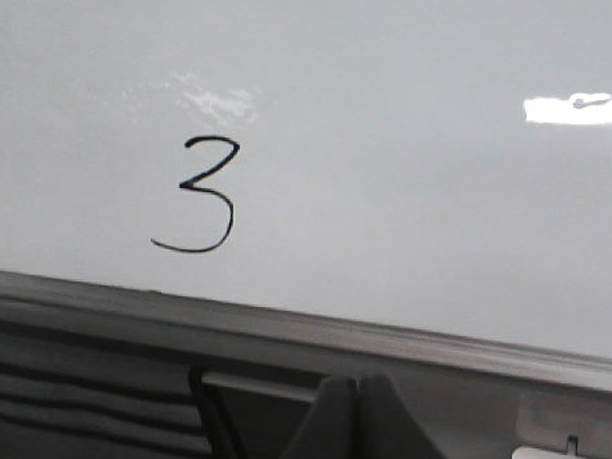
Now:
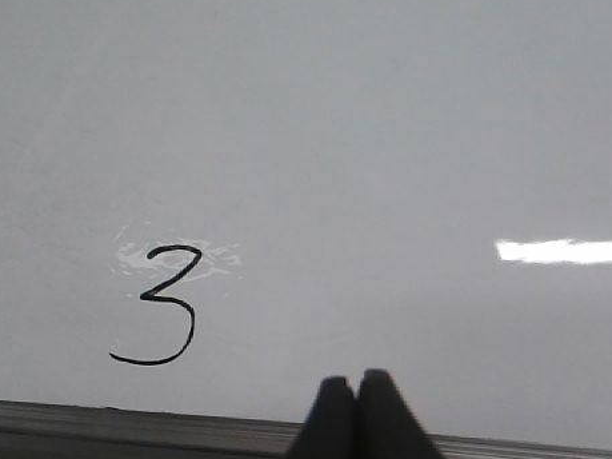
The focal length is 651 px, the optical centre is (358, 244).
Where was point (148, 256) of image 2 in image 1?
[186, 145]
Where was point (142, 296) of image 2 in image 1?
[180, 186]
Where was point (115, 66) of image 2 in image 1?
out of view
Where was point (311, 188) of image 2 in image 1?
[354, 87]
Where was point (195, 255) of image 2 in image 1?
[233, 147]
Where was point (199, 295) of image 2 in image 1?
[237, 187]
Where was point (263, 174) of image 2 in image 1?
[304, 68]
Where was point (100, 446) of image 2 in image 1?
[144, 323]
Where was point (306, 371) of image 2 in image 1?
[338, 265]
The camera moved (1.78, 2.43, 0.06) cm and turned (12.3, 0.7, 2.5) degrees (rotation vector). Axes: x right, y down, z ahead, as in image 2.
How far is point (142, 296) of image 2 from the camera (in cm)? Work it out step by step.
In image 1: (180, 186)
Lens distortion: small
With the camera's turn undone = (180, 186) rotated by (-12.3, -0.7, -2.5) degrees = (171, 334)
Parallax in y = 334 - 296 = 38 px
Pixels from centre = 334 - 244 = 90 px
Depth = (focal length * move down - pixels from centre * move ahead) / parallax = (651 * 2.43 - 90 * 0.06) / 38 = (1581.93 - 5.4) / 38 = 1576.53 / 38 = 41.5 cm
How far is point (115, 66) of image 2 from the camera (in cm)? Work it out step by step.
In image 1: out of view, so can't triangulate
Estimated depth ~ 41.8 cm
